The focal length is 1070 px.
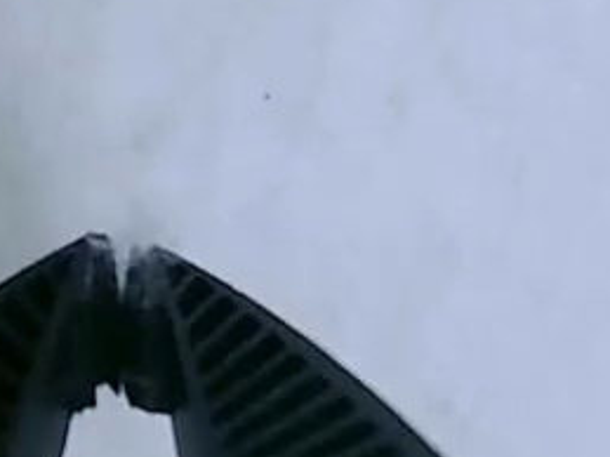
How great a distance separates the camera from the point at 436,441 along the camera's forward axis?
0.161m

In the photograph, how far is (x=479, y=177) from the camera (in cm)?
16.3

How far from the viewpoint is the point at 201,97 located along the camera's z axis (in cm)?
14.8

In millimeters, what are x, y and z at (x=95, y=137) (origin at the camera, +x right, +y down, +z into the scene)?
(-28, -12, 142)

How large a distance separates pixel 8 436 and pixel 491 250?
0.286 feet

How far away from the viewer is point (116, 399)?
0.143 m

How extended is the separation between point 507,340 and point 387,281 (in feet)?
0.068

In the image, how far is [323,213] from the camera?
0.506ft

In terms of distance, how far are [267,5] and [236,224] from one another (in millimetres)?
32

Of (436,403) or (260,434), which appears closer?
(260,434)

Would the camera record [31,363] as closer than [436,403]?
Yes

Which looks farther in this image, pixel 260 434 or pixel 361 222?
pixel 361 222

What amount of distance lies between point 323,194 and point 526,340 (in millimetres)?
38

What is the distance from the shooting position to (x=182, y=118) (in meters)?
0.147

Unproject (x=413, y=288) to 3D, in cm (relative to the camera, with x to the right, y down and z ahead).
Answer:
(1.5, 0.9, 15.9)

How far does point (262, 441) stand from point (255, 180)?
58 millimetres

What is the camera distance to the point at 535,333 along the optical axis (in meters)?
0.167

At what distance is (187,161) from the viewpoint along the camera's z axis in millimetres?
147

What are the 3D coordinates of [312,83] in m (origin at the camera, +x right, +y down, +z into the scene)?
(0.001, -0.021, 0.154)

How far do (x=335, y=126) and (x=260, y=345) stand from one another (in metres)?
0.051

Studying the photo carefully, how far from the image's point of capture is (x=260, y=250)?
0.151m
